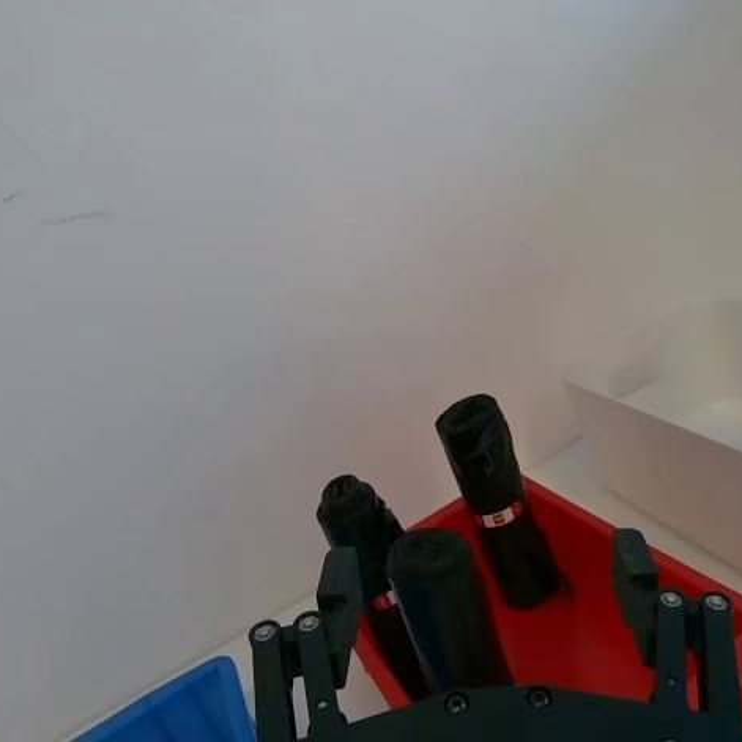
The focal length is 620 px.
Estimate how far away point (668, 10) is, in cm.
62.5
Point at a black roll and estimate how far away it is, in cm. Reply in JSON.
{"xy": [449, 607], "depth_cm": 27.8}
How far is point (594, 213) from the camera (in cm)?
62.3
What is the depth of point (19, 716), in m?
0.443
